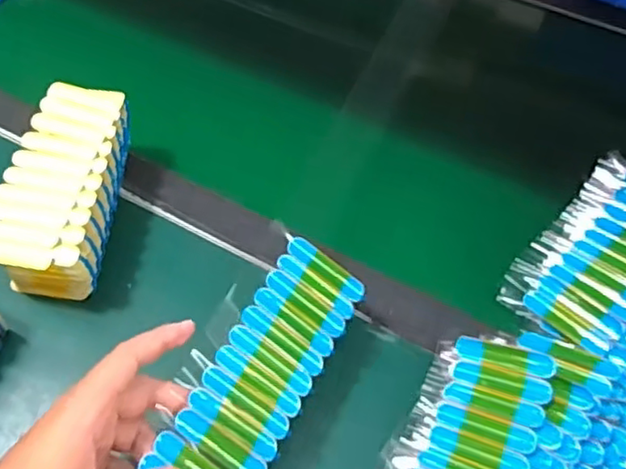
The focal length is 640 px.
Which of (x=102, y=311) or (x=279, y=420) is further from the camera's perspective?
(x=102, y=311)

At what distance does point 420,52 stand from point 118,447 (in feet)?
2.25

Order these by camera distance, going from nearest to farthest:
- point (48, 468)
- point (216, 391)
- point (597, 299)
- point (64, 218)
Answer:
1. point (48, 468)
2. point (216, 391)
3. point (64, 218)
4. point (597, 299)

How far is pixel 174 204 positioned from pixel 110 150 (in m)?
0.09

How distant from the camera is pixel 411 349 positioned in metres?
0.51

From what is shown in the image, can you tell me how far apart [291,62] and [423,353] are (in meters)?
0.75

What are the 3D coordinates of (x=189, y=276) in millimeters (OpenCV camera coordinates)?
(-105, 35, 537)

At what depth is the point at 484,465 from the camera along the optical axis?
16.23 inches

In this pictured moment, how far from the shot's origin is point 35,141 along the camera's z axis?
0.48m

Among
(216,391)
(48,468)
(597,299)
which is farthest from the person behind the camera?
(597,299)

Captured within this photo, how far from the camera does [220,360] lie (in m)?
0.41

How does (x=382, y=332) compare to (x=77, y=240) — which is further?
(x=382, y=332)

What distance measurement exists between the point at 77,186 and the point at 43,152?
1.87 inches

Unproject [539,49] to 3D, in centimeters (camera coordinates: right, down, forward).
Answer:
(30.0, -25.0, 88.4)

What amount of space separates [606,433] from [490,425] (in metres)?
0.07

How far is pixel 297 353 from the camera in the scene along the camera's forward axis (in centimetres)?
43.4

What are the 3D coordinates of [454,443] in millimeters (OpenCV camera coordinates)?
(85, 128, 427)

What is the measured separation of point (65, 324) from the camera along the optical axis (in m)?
0.49

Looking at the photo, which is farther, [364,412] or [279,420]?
[364,412]

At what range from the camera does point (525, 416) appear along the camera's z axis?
417 millimetres

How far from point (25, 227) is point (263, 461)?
0.754 ft

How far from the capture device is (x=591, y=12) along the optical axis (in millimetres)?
819

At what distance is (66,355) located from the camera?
483mm
